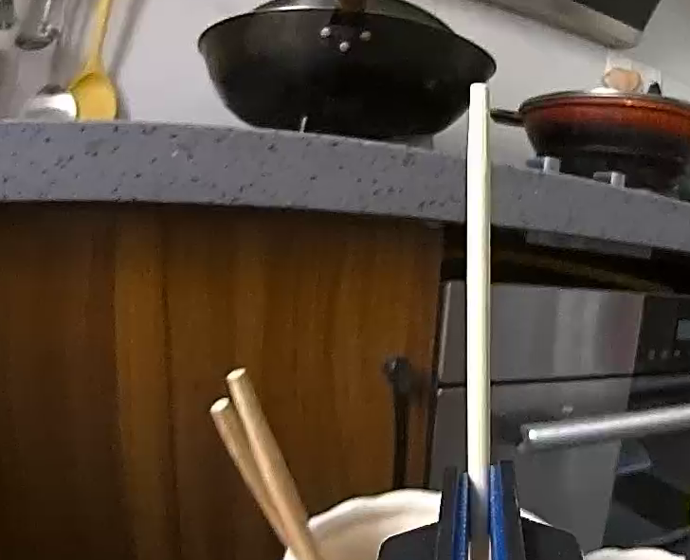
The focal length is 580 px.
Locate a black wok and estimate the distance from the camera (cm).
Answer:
(345, 71), 56.4 cm

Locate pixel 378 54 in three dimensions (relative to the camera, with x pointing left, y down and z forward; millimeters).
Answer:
(-25, -225, 554)

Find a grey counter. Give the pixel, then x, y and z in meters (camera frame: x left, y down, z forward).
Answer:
(103, 161), at (0.134, -0.066, 0.297)

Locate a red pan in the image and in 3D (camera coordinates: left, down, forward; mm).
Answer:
(620,118), at (-359, -228, 706)

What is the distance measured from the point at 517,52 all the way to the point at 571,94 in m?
0.36

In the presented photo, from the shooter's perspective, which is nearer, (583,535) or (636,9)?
(583,535)

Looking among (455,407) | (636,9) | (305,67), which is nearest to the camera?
(455,407)

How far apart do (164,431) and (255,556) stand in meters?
0.11

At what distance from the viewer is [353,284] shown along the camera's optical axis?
382 millimetres

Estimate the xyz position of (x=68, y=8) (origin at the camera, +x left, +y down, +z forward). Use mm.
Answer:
(446, -417, 760)

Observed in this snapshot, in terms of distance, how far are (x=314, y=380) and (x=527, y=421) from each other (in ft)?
0.60

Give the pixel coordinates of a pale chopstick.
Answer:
[480,284]

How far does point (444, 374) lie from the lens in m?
0.41

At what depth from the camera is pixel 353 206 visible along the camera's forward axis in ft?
1.14

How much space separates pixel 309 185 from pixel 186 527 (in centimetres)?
23.4

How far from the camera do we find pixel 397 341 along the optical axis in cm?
39.6

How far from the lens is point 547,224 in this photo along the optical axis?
1.286 ft

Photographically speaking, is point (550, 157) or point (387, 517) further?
point (550, 157)

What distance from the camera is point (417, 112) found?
0.64 meters

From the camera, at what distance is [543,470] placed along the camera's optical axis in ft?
1.49

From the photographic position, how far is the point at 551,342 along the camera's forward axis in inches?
17.32
